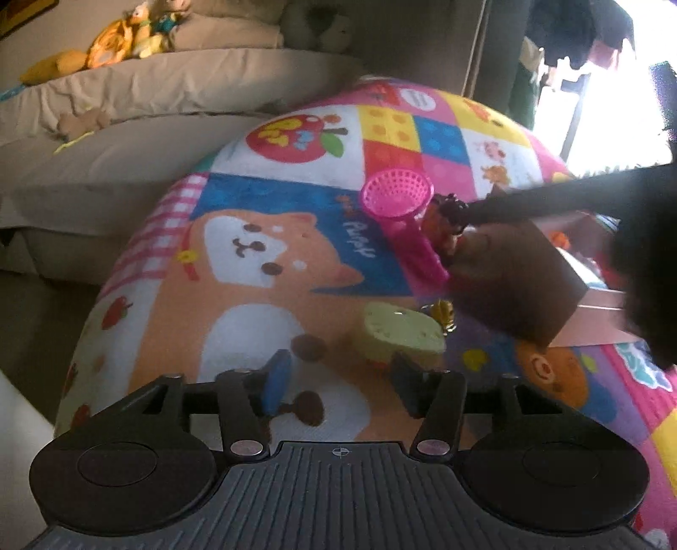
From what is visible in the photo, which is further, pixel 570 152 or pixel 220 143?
pixel 570 152

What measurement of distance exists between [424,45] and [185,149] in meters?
0.893

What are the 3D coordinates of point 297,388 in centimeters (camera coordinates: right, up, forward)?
(-2.4, -6.1, 17.0)

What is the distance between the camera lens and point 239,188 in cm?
34.1

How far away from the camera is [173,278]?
0.210 metres

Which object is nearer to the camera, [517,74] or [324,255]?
[324,255]

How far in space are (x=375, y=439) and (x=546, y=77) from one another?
2.935 m

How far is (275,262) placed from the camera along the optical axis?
0.253 m

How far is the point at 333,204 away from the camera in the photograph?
361 mm

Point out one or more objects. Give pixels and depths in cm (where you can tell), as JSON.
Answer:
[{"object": "bright patchwork play mat", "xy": [237, 262], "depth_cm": 24.0}, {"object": "brown box", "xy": [516, 275], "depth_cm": 28.6}, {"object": "beige sofa", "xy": [140, 105], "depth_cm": 95.4}, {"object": "pale yellow-green toy", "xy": [400, 332]}, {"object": "pink toy strainer", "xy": [395, 198], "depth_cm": 33.6}]

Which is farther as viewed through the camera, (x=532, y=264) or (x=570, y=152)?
(x=570, y=152)

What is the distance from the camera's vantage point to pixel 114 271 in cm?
23.5

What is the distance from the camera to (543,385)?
0.642 feet

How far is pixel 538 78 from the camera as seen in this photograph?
1133mm

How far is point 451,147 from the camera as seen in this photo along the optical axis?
0.480 metres

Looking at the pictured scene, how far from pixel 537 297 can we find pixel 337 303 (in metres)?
0.183

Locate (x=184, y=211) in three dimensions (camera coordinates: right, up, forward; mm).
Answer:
(-155, 68, 285)

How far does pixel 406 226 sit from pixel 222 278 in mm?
192
